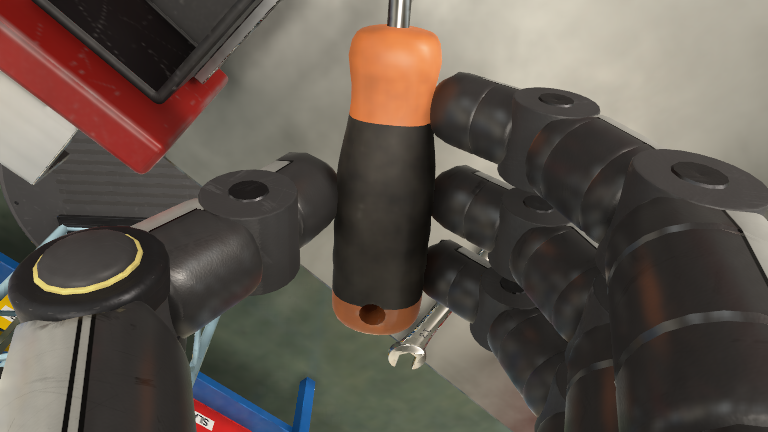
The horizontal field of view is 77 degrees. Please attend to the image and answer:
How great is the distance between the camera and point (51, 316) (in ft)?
0.286

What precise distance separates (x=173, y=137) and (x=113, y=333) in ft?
0.353

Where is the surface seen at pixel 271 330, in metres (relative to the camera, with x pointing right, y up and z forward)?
(-0.363, -0.370, 1.561)

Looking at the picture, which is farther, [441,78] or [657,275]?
[441,78]

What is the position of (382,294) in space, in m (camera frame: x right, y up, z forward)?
(0.000, -0.026, 0.157)

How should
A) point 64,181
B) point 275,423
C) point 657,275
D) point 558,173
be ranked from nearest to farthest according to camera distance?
point 657,275 < point 558,173 < point 64,181 < point 275,423

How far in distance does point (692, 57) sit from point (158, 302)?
0.937 feet

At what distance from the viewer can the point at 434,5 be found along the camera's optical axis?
24.5 centimetres

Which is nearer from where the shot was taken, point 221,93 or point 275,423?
point 221,93

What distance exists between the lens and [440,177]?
15.4 centimetres

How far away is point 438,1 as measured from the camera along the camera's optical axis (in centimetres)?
24.4

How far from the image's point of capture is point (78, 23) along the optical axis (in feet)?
0.537

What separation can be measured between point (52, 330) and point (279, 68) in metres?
0.204

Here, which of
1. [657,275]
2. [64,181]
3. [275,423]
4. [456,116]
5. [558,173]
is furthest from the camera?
[275,423]

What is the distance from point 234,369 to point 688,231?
1762 millimetres

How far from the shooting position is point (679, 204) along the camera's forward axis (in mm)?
80

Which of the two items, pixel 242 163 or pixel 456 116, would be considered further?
pixel 242 163

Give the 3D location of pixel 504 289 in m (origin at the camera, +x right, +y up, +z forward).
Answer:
(0.038, -0.023, 0.152)

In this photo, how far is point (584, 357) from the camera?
97 millimetres

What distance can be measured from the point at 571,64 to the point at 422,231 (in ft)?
0.548

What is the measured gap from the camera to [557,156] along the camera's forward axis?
0.352ft

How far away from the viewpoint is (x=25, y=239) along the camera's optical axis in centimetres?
136.1

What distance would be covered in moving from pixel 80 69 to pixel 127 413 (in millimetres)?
130
